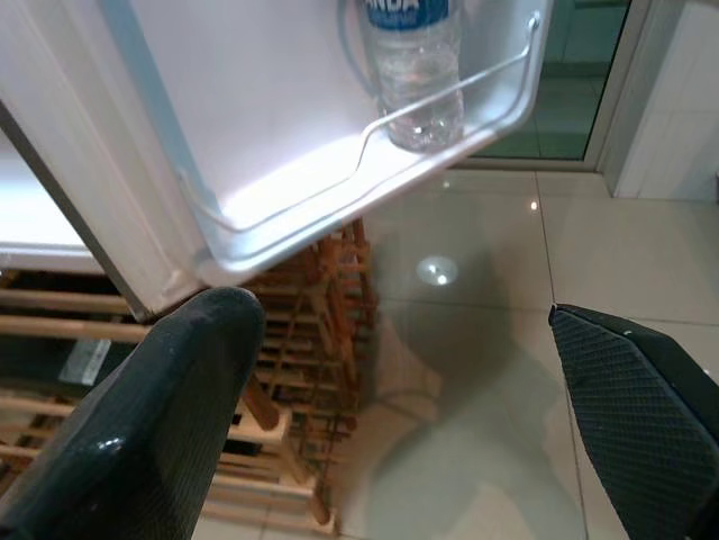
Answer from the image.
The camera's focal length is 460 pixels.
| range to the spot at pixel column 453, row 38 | 30.9 cm |
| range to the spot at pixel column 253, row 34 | 27.4 cm |
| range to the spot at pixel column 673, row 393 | 6.5 cm |
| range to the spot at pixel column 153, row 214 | 25.8 cm |
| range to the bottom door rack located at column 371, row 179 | 32.9 cm |
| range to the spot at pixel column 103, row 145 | 22.9 cm |
